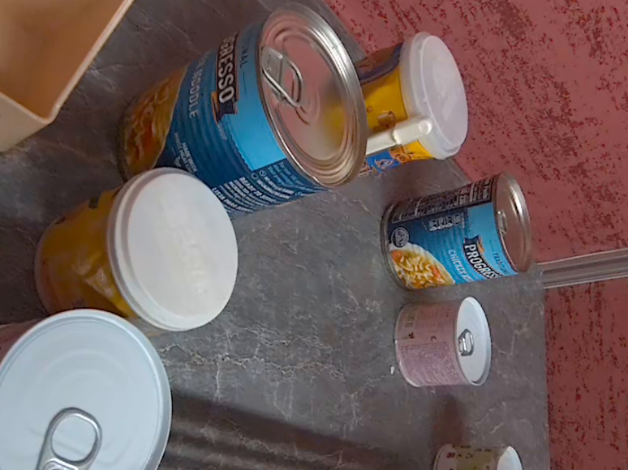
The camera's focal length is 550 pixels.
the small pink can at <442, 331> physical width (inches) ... 3.6
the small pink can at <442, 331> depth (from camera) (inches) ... 19.1
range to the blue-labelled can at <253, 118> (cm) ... 24.6
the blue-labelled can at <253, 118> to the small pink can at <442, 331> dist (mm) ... 302
